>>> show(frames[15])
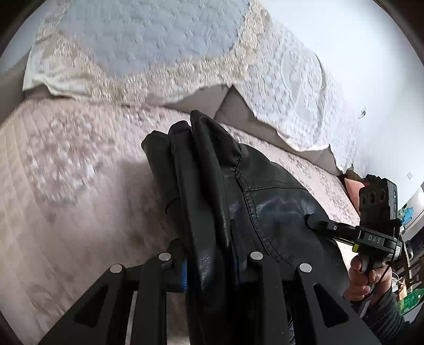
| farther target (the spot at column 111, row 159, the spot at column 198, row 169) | The spot at column 111, row 159 |
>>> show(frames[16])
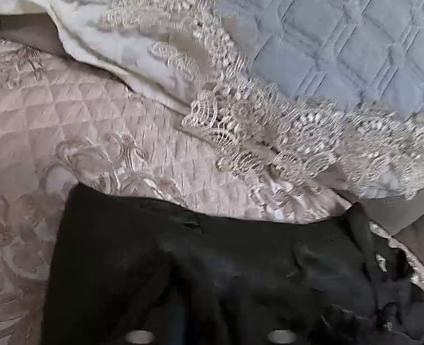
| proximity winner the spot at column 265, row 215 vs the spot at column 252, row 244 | The spot at column 252, row 244 |
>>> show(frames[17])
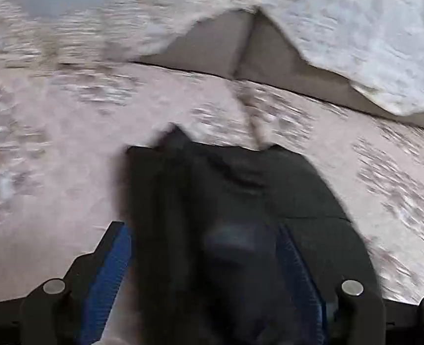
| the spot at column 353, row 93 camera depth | 59.7 cm |
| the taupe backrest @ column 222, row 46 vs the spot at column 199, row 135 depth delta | 9.0 cm |
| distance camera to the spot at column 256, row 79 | 56.4 cm |
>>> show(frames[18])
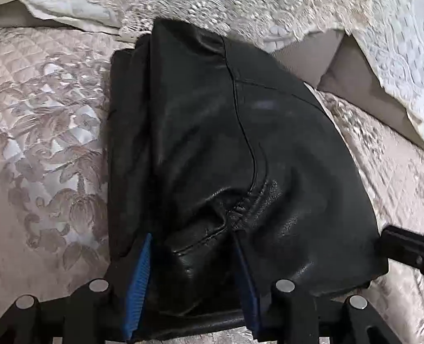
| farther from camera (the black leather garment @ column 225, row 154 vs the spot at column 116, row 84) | The spot at column 116, row 84 |
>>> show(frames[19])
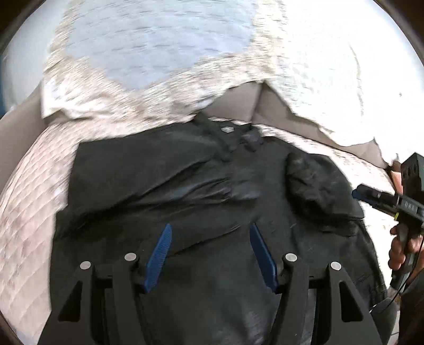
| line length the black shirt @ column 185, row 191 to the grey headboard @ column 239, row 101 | 34.0 cm |
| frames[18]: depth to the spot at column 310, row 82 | 43.5 cm |
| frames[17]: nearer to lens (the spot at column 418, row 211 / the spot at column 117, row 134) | The spot at column 117, row 134 |
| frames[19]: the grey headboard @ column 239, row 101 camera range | 42.4 cm |
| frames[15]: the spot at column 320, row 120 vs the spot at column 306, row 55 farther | The spot at column 320, row 120 |
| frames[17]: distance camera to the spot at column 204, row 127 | 42.0 cm |
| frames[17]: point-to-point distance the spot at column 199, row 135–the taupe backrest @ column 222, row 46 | 19.4 cm |
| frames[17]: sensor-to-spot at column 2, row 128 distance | 27.9 cm |
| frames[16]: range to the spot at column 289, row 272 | 18.6 cm |
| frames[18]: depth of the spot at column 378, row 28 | 33.9 cm |
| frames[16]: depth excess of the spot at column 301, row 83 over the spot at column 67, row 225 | 9.7 cm |
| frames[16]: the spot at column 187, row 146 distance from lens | 24.0 cm |
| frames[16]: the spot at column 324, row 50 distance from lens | 21.4 cm |
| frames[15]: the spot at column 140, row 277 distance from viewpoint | 6.5 cm |
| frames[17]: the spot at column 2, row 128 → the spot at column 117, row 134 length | 14.0 cm |
